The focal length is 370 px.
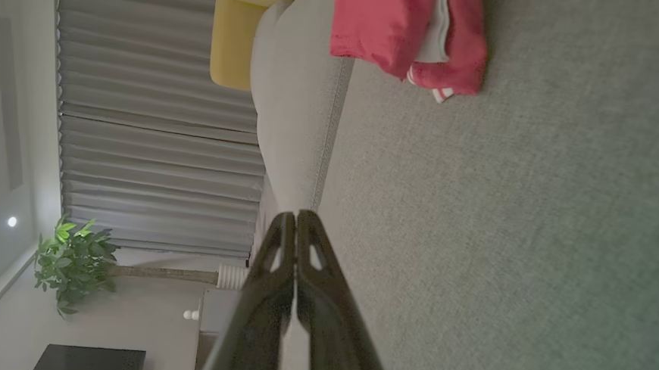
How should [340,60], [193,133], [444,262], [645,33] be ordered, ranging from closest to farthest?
[645,33] → [444,262] → [340,60] → [193,133]

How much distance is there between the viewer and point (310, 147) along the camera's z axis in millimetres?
628

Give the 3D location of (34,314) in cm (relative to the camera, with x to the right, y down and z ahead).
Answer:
(-242.1, 106.7, 277.4)

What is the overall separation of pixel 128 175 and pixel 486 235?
4087 millimetres

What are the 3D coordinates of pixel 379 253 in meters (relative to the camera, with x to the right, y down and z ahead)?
(0.032, 0.044, 0.242)

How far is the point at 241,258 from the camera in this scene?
4.214 meters

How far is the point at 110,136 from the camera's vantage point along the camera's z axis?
3.470m

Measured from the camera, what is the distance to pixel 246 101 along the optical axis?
3.624m

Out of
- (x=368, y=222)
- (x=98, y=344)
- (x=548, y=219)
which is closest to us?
(x=548, y=219)

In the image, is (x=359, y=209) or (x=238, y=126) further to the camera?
(x=238, y=126)

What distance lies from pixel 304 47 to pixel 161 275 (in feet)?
10.926

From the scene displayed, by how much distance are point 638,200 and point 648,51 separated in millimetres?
44

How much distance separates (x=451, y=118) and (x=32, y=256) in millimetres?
4440

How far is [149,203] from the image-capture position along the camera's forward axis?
380.6 cm

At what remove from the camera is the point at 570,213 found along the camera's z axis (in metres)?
0.130

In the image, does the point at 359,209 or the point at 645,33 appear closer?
the point at 645,33

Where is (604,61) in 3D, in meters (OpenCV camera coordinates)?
(0.088, -0.040, 0.127)

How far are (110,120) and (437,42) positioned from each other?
393.9cm

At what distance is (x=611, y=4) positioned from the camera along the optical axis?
127mm

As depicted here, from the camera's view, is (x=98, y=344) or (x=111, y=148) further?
(x=111, y=148)

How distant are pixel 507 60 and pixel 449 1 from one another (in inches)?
1.41

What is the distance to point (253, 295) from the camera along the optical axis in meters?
0.073

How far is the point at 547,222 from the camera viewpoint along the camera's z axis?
0.138m
